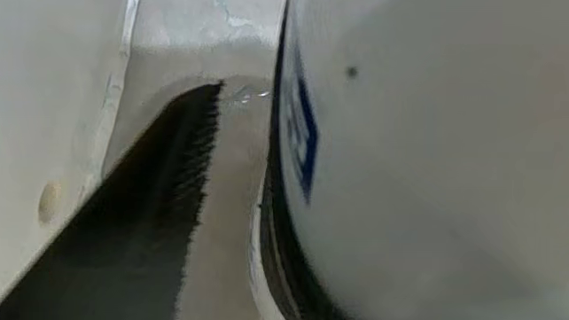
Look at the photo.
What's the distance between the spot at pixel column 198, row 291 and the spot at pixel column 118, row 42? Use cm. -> 13.1 centimetres
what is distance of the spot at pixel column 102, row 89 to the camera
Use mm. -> 284 millimetres
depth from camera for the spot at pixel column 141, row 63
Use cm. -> 29.9 centimetres
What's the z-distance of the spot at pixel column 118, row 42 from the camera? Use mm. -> 296 millimetres
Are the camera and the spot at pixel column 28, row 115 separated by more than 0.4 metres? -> Nope
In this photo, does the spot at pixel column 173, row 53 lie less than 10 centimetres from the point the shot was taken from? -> Nope
